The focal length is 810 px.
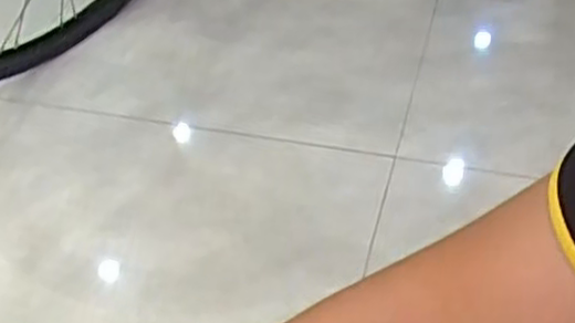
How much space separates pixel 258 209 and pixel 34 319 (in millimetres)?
293

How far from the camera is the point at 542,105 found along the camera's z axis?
111.2 cm

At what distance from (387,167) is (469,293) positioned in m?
0.769

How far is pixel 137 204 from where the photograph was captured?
1076 mm

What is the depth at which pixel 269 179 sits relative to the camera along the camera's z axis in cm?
106.1

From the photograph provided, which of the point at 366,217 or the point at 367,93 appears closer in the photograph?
the point at 366,217

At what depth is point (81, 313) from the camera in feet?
3.113

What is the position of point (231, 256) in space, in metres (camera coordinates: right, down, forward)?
(-0.068, 0.115, 0.988)

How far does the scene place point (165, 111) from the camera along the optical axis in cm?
118.1

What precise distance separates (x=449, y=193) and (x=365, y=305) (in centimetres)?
74.5

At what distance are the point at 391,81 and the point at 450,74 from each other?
0.297 feet

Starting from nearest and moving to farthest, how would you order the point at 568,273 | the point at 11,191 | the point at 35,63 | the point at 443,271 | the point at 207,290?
the point at 568,273
the point at 443,271
the point at 207,290
the point at 11,191
the point at 35,63

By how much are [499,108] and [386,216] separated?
24.5 centimetres

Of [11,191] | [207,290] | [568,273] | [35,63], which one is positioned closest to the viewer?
[568,273]

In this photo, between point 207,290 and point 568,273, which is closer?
point 568,273

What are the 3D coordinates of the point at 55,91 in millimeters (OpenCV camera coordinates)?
(-346, -105, 1219)

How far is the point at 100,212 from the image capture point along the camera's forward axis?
106.9 centimetres

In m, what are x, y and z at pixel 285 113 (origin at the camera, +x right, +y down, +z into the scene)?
(-0.002, -0.067, 1.121)

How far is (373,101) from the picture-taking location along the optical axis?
1138 mm

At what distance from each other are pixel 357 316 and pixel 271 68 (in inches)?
35.79

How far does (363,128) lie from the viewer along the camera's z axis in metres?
1.117

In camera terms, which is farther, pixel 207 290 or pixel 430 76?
pixel 430 76

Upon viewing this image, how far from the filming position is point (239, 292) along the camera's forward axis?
3.144 feet
